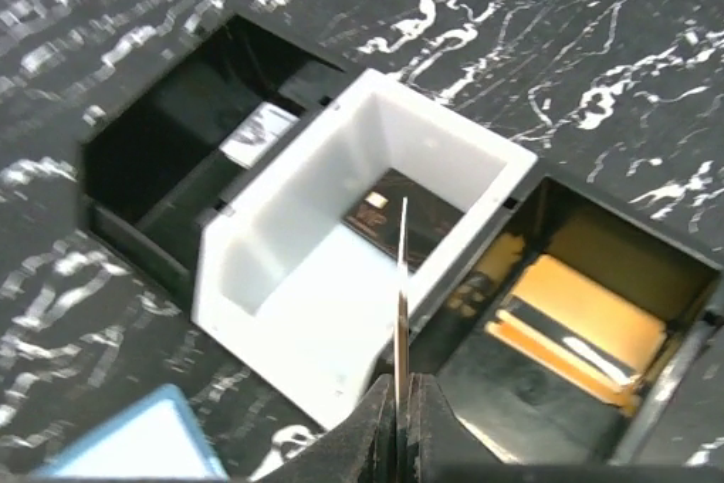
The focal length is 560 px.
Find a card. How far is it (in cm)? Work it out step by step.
Location: (372, 216)
Edges: (380, 247), (423, 187)
Size in the image = √((423 − 380)² + (247 − 187)²) = 74 px
Physical size ≈ 5.2 cm
Depth = focal length × physical size ÷ size in the image = 560 × 5.2 ÷ 74 = 39.4 cm
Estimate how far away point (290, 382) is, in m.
0.307
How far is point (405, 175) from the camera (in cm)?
38.9
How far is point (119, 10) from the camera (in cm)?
49.8
